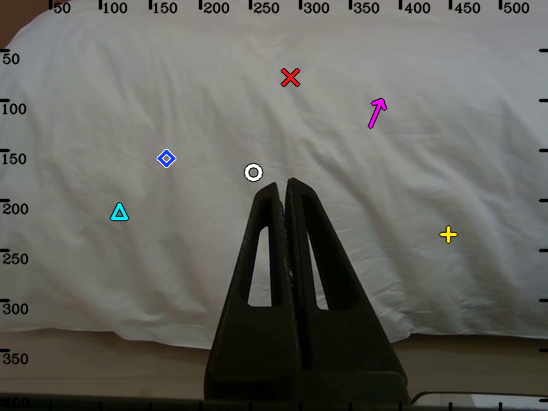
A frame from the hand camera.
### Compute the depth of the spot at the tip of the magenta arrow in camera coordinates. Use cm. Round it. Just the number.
49

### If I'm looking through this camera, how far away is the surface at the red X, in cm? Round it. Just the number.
49

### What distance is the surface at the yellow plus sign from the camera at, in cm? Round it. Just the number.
53

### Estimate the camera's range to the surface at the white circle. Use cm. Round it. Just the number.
48

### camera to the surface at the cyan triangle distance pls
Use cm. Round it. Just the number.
50

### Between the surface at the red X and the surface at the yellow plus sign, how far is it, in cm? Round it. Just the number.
30

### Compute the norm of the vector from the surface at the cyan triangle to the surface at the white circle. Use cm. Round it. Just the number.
19

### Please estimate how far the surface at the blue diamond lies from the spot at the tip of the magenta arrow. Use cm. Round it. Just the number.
28

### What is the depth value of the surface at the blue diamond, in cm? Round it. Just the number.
48

